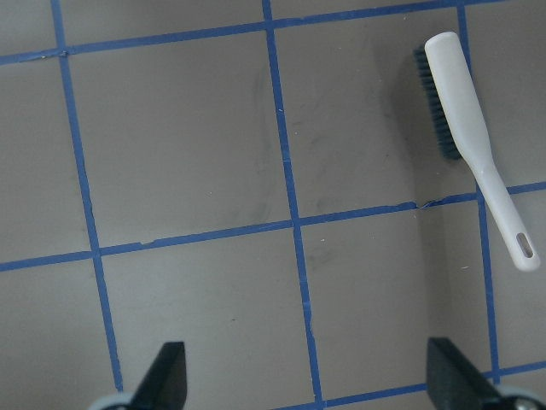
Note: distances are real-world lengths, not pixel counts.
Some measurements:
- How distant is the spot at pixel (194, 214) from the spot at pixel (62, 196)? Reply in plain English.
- approx 15.7 cm
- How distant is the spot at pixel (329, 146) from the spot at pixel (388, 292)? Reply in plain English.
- approx 20.1 cm
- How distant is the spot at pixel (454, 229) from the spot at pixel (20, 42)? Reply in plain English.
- approx 57.0 cm
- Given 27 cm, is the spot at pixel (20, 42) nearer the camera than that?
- no
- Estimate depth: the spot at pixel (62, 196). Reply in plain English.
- 47.0 cm.
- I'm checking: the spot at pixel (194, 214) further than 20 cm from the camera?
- yes
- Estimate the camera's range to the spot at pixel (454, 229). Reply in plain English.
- 50.4 cm or so.
